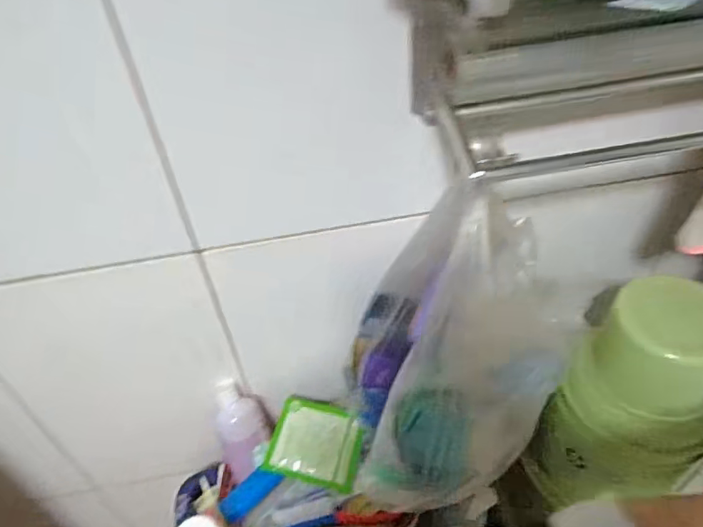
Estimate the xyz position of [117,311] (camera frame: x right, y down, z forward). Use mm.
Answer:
(-309, 64, 716)

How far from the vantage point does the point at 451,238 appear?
0.451 metres

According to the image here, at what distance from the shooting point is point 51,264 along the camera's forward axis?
655 millimetres

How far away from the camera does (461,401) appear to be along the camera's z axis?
1.516ft

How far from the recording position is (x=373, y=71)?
1.685 ft

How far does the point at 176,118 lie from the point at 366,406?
0.347 m

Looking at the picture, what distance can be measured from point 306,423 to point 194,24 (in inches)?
17.49

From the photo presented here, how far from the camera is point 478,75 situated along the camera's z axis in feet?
1.273

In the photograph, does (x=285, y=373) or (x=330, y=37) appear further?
(x=285, y=373)

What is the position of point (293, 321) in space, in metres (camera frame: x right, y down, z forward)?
(-0.072, 0.073, 0.680)

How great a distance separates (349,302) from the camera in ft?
2.252

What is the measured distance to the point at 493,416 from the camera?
47.6 cm

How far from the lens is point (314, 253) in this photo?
65.7 cm

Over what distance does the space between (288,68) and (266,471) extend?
0.435 meters

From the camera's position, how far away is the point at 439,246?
18.14 inches

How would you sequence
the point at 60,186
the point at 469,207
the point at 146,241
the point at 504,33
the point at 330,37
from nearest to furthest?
the point at 504,33, the point at 469,207, the point at 330,37, the point at 60,186, the point at 146,241

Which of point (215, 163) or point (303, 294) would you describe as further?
point (303, 294)

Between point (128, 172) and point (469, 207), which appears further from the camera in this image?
point (128, 172)

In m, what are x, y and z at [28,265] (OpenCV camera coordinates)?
(-0.378, 0.003, 0.636)

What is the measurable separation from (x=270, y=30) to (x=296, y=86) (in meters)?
0.054

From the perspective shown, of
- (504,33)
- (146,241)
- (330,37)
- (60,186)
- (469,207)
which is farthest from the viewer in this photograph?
(146,241)

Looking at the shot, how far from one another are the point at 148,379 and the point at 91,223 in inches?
9.54

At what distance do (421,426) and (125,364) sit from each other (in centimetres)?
46.6
